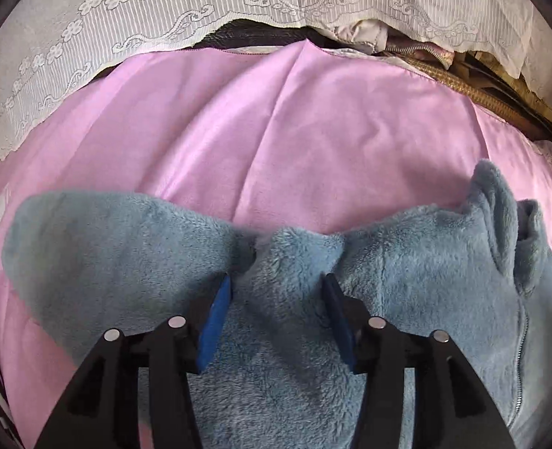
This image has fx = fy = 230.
(1) How far does the camera sit from the spot at (254, 124)? (in centimetres)
Solution: The depth of the spot at (254, 124) is 18.2 cm.
(2) How far from the fluffy blue jacket at (406, 275) is the spot at (278, 170)? (in centimetres)
Solution: The actual distance between the spot at (278, 170) and the fluffy blue jacket at (406, 275) is close to 11.2 cm.
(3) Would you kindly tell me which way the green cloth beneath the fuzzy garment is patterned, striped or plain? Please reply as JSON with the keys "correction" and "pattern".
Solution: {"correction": "The cloth beneath the fuzzy garment is pink, not green.", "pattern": "plain"}
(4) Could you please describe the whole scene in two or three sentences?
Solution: A fuzzy blue-grey garment with a zipper lies spread over a smooth pink cloth. White patterned fabric with a lacy edge runs along the top, with some darker items partly visible beneath it. Two black gripper jaws reach in from the bottom of the view.
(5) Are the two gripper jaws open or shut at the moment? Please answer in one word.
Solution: Open
